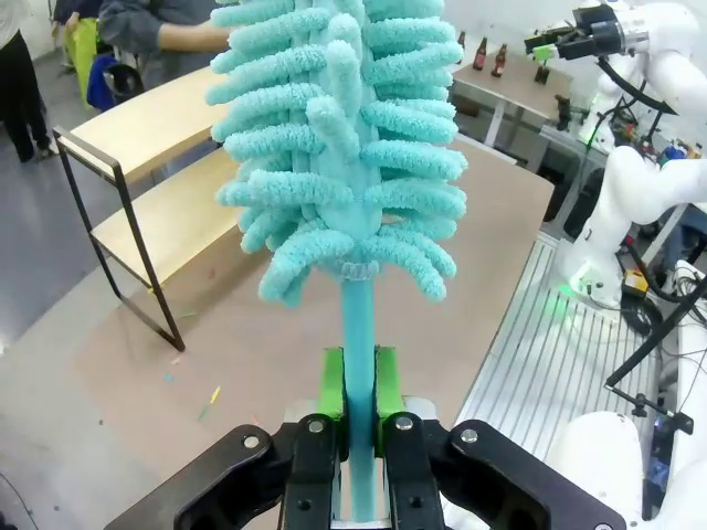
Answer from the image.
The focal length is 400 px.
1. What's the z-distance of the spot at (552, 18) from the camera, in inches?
102.7
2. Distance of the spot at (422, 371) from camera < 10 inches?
nope
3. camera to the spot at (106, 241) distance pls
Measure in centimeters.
55.4
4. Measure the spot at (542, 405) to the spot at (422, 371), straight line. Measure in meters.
0.348
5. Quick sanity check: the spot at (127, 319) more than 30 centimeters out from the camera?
yep
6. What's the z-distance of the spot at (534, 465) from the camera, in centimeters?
8.8
